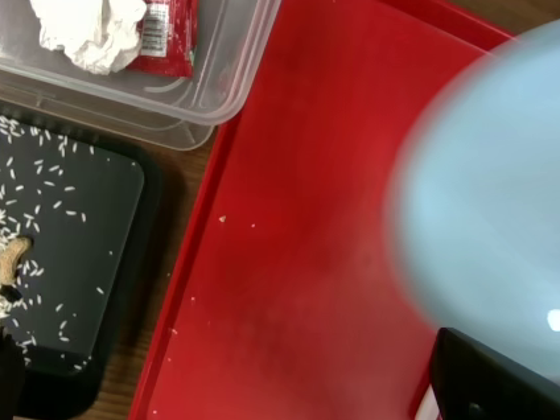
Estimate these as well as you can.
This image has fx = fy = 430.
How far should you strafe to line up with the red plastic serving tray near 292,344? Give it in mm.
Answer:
Close to 53 millimeters right.
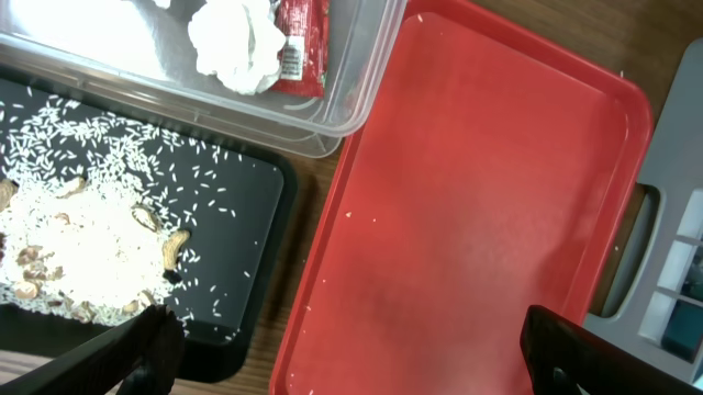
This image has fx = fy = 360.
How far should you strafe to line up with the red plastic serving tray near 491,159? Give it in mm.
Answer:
Close to 135 millimeters right.
